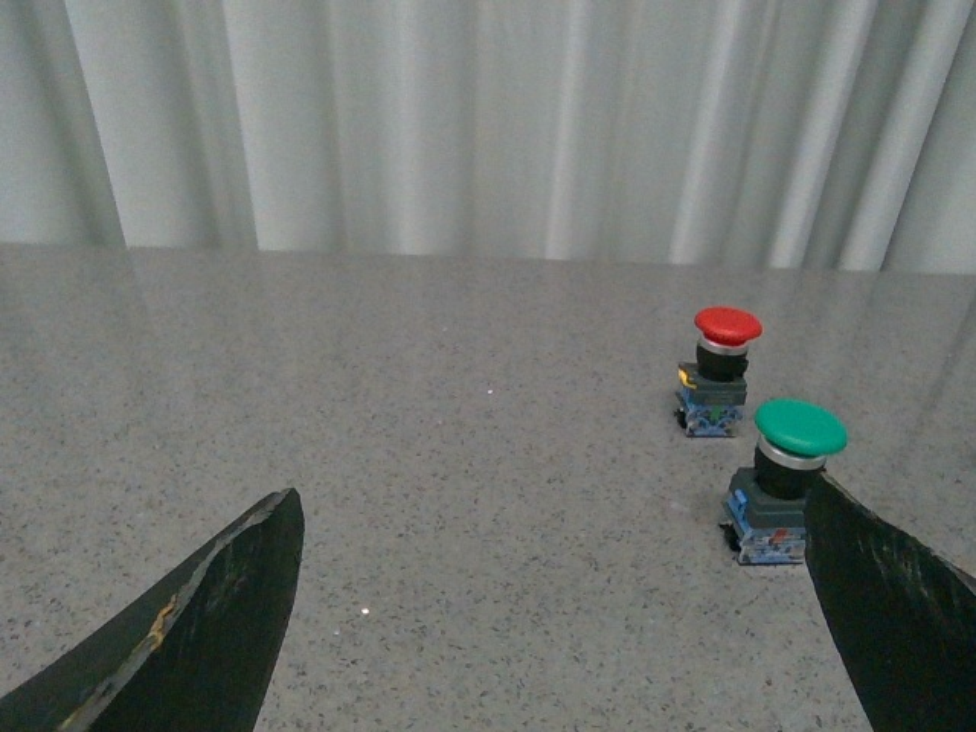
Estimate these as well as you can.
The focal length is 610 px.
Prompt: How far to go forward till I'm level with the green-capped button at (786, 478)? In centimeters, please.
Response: 13.1 cm.

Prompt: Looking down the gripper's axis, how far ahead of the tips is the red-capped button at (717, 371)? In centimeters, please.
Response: The red-capped button at (717, 371) is 23.9 cm ahead.

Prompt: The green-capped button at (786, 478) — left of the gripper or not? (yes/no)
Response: No.

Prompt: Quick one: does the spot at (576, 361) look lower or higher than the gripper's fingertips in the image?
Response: In the image, the spot at (576, 361) appears higher than the gripper's fingertips.

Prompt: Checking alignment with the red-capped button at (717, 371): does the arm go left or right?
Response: From what I can see, right.

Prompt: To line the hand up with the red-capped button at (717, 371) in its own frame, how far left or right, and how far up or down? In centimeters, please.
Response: The sideways and vertical offset from the gripper's axis to the red-capped button at (717, 371) is 13.0 cm right and 11.1 cm down.

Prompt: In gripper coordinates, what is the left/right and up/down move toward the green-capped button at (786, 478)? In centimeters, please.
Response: The gripper should go 12.3 cm right and 10.4 cm down.

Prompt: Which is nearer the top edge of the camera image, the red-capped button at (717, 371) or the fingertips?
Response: The red-capped button at (717, 371) is closer to the top edge than the fingertips.

